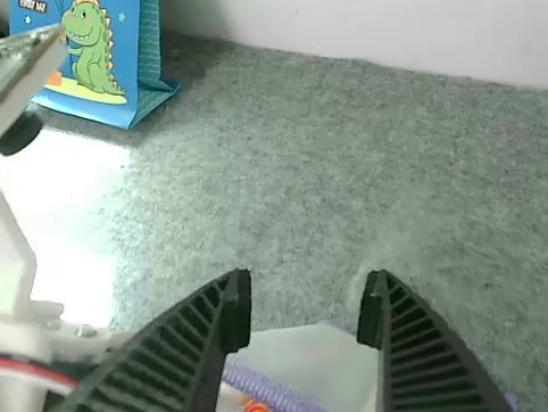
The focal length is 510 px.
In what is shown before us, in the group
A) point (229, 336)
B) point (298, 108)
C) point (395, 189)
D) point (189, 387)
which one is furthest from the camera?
point (298, 108)

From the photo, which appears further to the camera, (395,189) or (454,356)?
(395,189)

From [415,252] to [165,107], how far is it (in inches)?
14.17

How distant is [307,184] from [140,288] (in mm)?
170

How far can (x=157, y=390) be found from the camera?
0.089m

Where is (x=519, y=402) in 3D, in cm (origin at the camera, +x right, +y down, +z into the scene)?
(14.3, 11.5, 29.6)

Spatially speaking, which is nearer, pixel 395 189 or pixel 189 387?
pixel 189 387

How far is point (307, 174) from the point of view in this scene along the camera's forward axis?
1.529 feet

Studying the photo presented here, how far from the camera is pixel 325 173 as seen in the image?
0.460 metres

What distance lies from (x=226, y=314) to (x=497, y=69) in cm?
42.1

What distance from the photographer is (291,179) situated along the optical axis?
0.468m

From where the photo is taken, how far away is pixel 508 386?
303 mm

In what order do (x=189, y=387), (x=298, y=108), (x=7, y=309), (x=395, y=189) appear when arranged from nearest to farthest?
(x=189, y=387) < (x=7, y=309) < (x=395, y=189) < (x=298, y=108)

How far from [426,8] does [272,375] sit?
12.96 inches

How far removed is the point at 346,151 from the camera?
46.9cm

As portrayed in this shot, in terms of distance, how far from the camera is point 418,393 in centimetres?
9.0

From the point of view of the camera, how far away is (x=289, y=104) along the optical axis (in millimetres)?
540

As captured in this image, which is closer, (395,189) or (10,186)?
(395,189)

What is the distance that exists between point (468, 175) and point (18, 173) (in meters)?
0.500

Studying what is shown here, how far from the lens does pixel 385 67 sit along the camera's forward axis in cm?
52.6

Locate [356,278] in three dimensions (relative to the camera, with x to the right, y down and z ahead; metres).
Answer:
(0.062, 0.054, 0.382)

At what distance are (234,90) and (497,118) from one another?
0.944 feet

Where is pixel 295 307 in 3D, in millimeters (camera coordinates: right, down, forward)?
(16, 76, 383)
